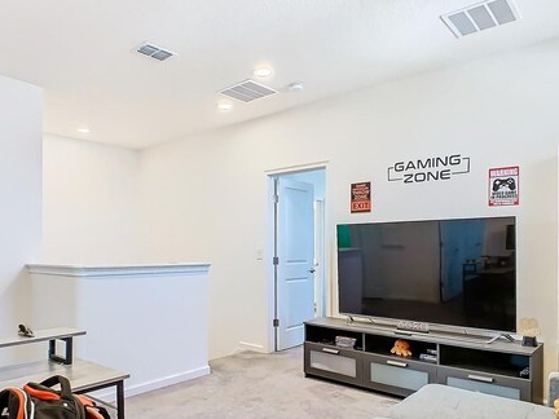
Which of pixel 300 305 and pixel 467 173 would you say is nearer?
pixel 467 173

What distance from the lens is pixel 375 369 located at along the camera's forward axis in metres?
3.75

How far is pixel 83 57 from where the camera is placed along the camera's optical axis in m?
3.57

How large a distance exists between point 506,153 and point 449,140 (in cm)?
45

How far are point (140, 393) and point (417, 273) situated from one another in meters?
2.50

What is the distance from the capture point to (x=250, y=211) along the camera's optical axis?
5.36 metres

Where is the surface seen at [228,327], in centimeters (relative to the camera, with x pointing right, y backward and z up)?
(-64, -548, -148)

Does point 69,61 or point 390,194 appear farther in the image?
point 390,194

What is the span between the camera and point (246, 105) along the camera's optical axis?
16.1 ft

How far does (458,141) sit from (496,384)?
194 centimetres

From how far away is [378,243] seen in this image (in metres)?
4.05

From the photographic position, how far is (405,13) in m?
3.17

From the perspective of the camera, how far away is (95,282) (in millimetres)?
3385

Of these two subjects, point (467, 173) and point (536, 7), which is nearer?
point (536, 7)

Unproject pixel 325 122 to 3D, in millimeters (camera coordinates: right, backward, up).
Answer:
(455, -4787, 884)

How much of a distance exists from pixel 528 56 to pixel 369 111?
1.30 m

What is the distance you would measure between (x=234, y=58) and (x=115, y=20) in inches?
39.8

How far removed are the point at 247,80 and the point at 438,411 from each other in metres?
3.13

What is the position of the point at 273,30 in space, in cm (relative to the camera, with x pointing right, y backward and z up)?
(-5, -329, 125)

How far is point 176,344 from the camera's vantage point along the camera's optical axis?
13.0ft

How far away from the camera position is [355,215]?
4.49m

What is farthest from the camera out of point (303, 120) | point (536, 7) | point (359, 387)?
point (303, 120)

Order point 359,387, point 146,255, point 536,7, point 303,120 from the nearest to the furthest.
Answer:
point 536,7 → point 359,387 → point 303,120 → point 146,255
